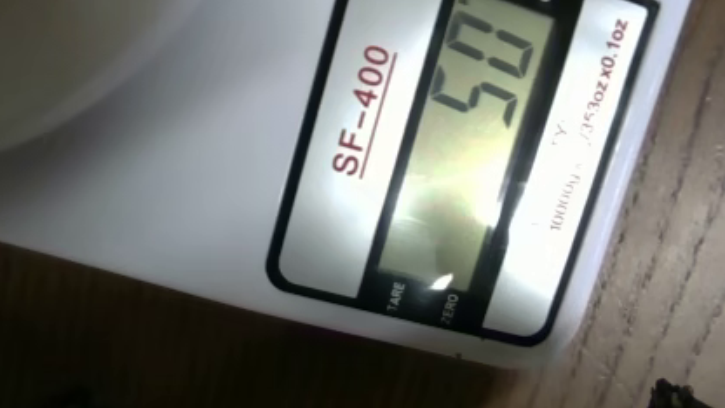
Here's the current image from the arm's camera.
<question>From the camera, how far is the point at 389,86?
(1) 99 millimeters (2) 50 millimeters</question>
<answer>(1) 99 millimeters</answer>
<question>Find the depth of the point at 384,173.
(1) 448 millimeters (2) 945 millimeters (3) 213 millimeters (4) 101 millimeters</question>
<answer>(4) 101 millimeters</answer>
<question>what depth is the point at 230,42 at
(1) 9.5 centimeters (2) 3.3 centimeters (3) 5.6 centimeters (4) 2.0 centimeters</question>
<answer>(1) 9.5 centimeters</answer>
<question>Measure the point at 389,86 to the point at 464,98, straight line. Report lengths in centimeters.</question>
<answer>1.4 centimeters</answer>
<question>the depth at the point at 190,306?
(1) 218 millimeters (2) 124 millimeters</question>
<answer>(2) 124 millimeters</answer>
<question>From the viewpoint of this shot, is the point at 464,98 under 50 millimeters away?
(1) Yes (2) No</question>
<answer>(2) No</answer>
